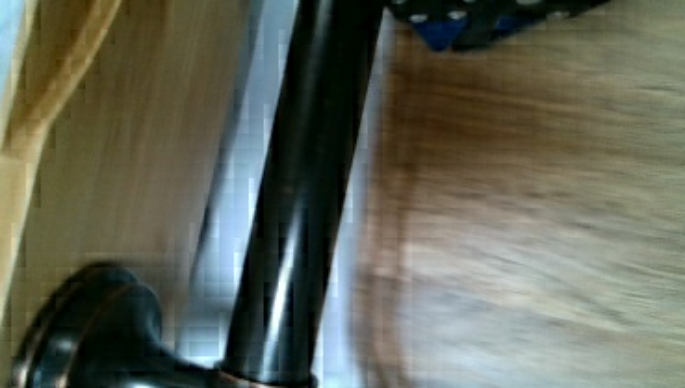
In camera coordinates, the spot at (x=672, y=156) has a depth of 19.3 cm.
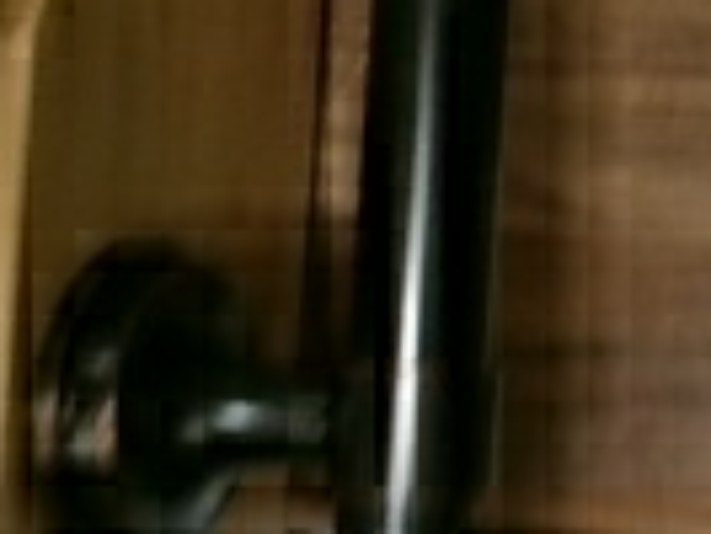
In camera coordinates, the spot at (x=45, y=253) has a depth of 25.1 cm.
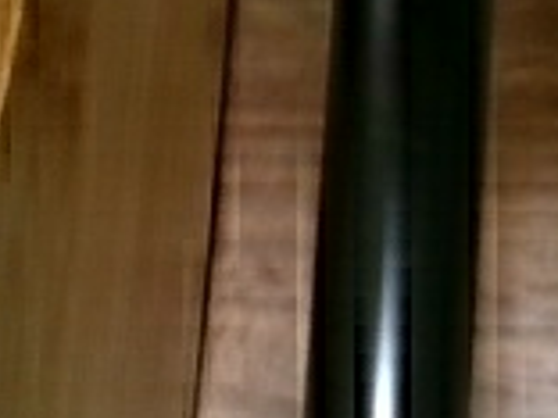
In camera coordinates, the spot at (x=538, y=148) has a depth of 20.0 cm.
